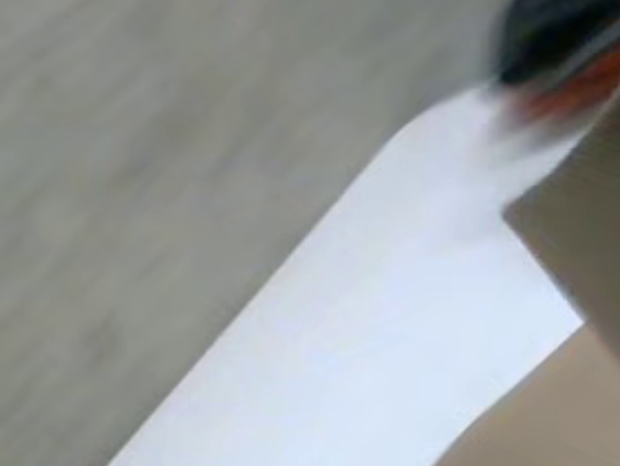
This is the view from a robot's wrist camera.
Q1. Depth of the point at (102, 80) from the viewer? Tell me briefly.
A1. 0.738 m.

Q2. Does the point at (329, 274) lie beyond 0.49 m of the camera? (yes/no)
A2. Yes

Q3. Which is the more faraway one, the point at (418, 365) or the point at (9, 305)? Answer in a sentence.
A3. That's the point at (9, 305).

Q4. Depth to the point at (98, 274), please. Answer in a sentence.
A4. It's roughly 0.700 m from the lens.

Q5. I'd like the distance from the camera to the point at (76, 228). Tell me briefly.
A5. Somewhere near 0.695 m.

